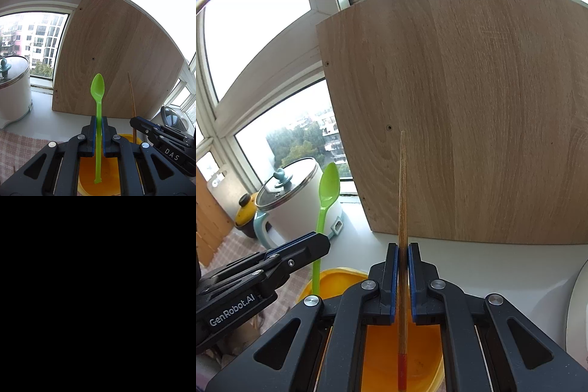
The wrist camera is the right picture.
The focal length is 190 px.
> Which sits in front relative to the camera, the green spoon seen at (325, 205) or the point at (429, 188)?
Going with the green spoon seen at (325, 205).
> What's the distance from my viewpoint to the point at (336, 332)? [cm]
That's 5.0 centimetres.
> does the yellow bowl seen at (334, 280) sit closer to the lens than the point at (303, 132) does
Yes.
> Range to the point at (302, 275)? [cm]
Estimated at 33.3 centimetres.
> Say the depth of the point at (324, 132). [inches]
It's 17.3 inches away.
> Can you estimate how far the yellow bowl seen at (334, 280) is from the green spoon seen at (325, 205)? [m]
About 0.080 metres, straight-line.
